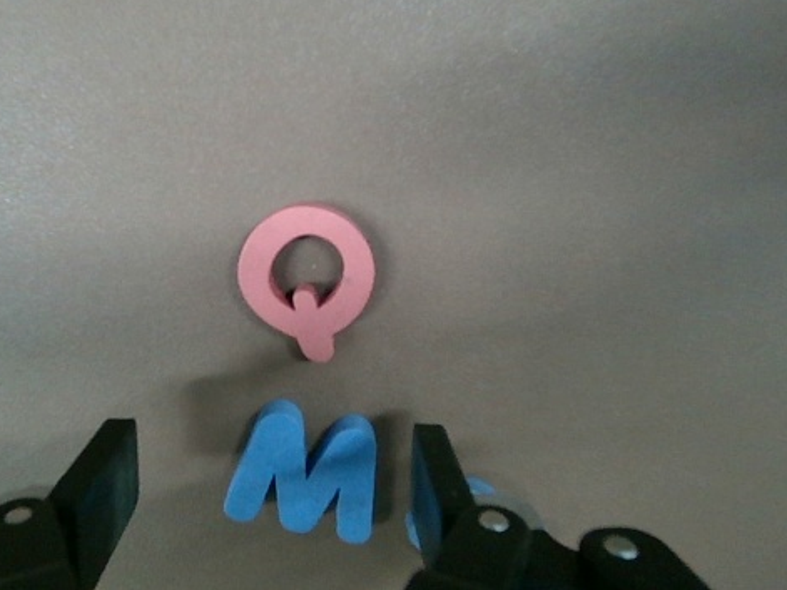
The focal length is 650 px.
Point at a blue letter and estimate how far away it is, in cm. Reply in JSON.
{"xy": [340, 467], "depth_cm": 16.0}
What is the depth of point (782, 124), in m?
0.157
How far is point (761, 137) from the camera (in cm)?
15.7
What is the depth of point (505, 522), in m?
0.110
